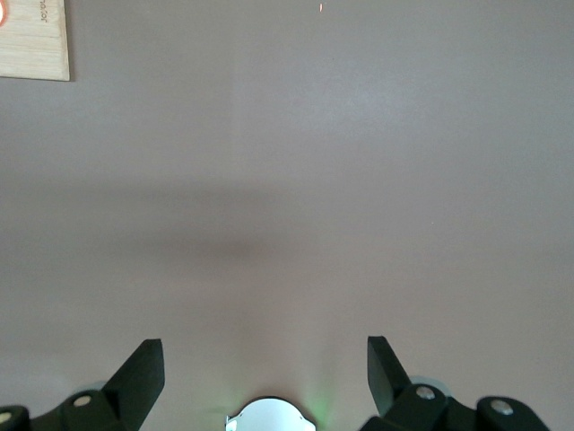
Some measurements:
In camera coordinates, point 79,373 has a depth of 71.6 centimeters.
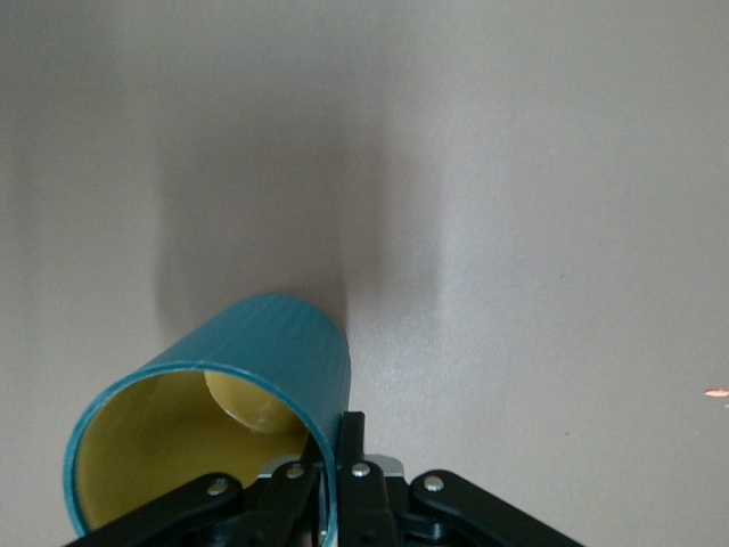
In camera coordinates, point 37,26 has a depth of 18.8 centimeters.
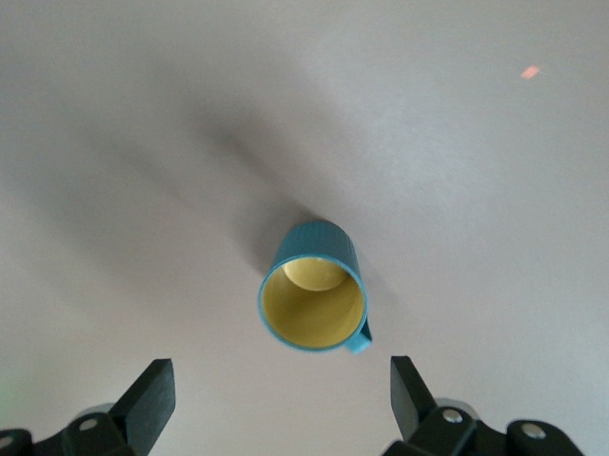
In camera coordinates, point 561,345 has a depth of 36.5 centimeters.
